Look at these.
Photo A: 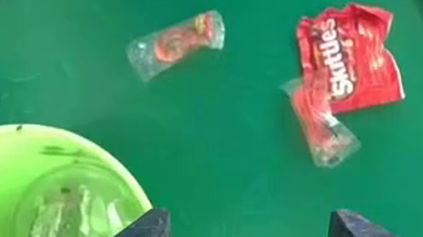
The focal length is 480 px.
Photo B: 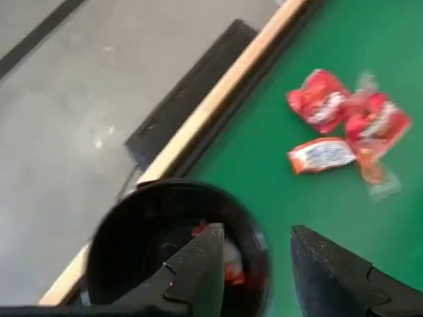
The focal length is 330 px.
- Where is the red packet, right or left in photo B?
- Right
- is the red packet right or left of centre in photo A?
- Right
